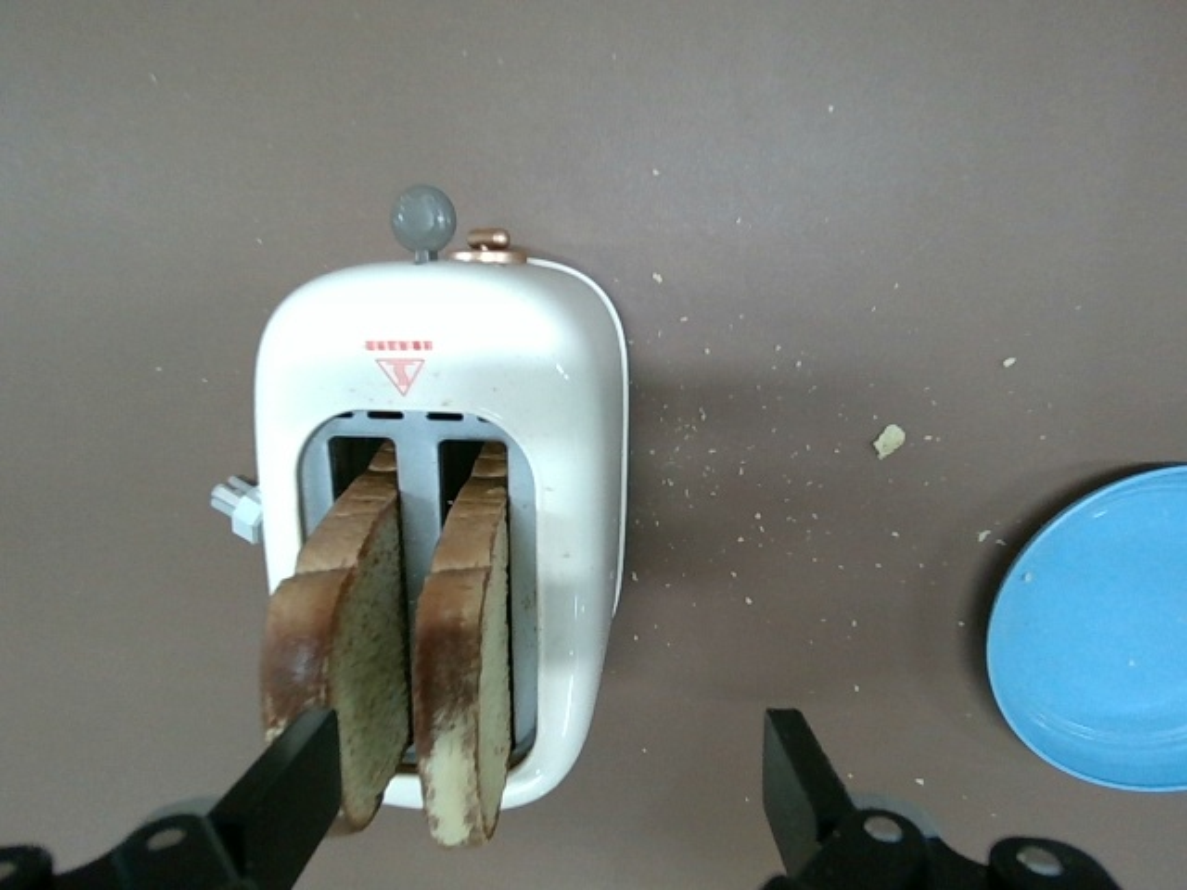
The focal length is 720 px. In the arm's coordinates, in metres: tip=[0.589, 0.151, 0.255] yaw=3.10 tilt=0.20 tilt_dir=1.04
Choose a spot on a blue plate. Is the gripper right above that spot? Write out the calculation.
Blue plate: at (1089, 610)
Spot straight below the gripper: (601, 538)
Error right in the image ≈ 0.268 m
Error up in the image ≈ -0.100 m
Image right, in the arm's axes = (cos(yaw), sin(yaw)) = (cos(3.10), sin(3.10)) = (-0.999, 0.042)
Image up, in the arm's axes = (-sin(yaw), cos(yaw)) = (-0.042, -0.999)
Move = error right · image right + error up · image up = 0.268 · (-0.999, 0.042) + (-0.100) · (-0.042, -0.999) = (-0.264, 0.111) m
New position = tip + move = (0.589, 0.151) + (-0.264, 0.111) = (0.325, 0.262) m
Length of the move = √((-0.264)² + 0.111²) = 0.286 m
Lined up (within 0.02 m)? 0.286 ≥ 0.02, so no
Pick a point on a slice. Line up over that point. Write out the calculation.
Slice: at (464, 640)
Spot straight below the gripper: (601, 538)
Error right in the image ≈ -0.031 m
Error up in the image ≈ 0.000 m
Image right, in the arm's axes = (cos(yaw), sin(yaw)) = (cos(3.10), sin(3.10)) = (-0.999, 0.042)
Image up, in the arm's axes = (-sin(yaw), cos(yaw)) = (-0.042, -0.999)
Move = error right · image right + error up · image up = -0.031 · (-0.999, 0.042) + 0.000 · (-0.042, -0.999) = (0.031, -0.001) m
New position = tip + move = (0.589, 0.151) + (0.031, -0.001) = (0.620, 0.150) m
Length of the move = √(0.031² + (-0.001)²) = 0.031 m
Already lined up (within 0.02 m)? 0.031 ≥ 0.02, so no
